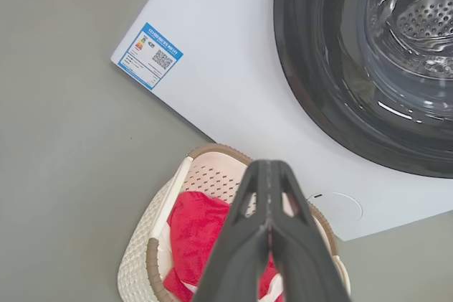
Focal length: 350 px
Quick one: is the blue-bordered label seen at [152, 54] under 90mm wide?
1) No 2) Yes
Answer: 2
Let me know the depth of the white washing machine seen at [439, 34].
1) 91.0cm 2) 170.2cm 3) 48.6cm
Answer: 3
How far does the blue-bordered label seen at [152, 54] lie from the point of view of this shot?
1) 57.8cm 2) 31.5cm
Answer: 1
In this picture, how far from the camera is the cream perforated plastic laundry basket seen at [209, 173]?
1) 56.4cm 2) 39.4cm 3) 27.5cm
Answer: 1
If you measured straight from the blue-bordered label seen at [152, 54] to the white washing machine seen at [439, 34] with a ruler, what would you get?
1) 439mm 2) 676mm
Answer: 1
